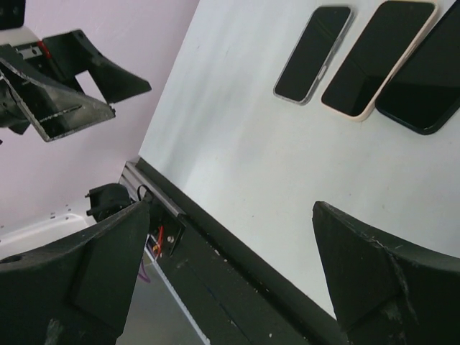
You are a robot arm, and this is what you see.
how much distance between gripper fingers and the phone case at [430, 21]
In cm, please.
The gap is 31.7 cm.
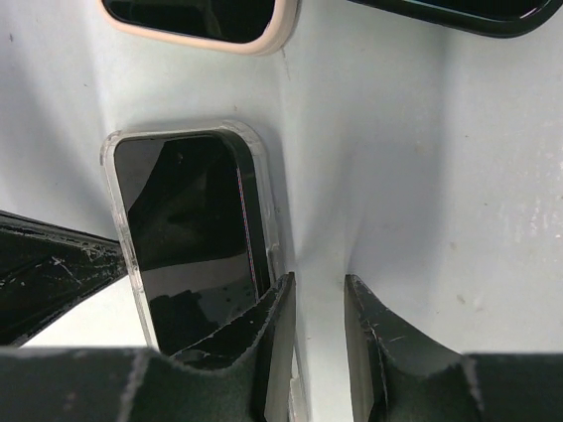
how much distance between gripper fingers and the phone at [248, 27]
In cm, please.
The gap is 9.2 cm.
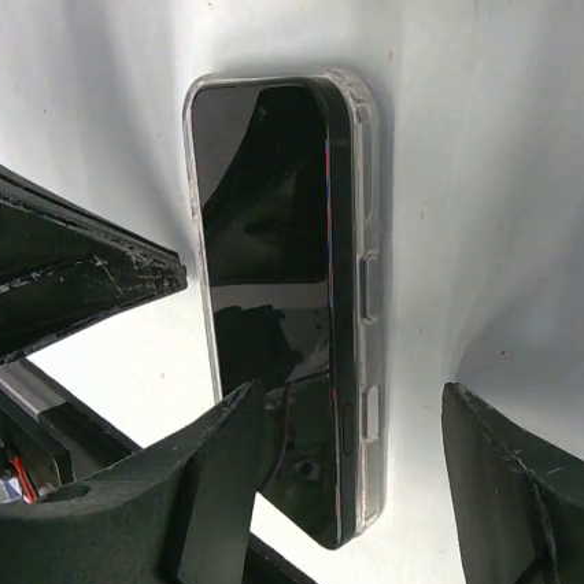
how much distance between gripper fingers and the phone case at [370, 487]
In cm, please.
The gap is 4.3 cm.
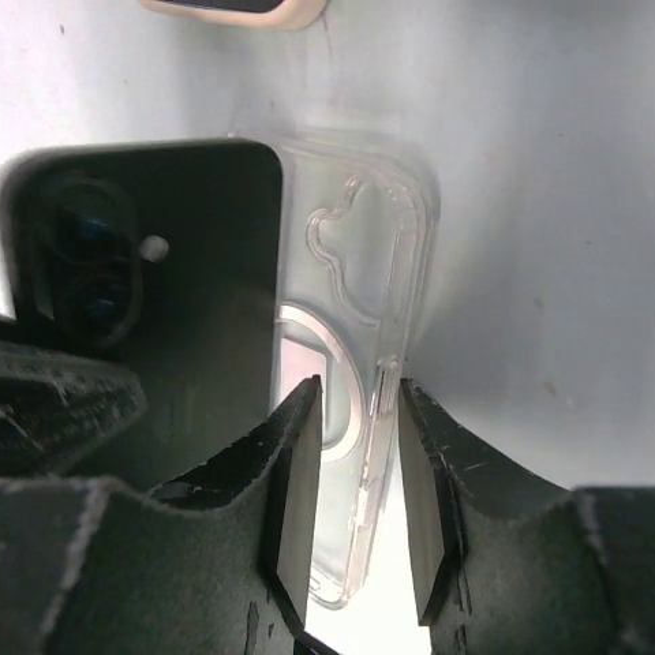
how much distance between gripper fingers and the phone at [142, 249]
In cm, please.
The gap is 6.7 cm.
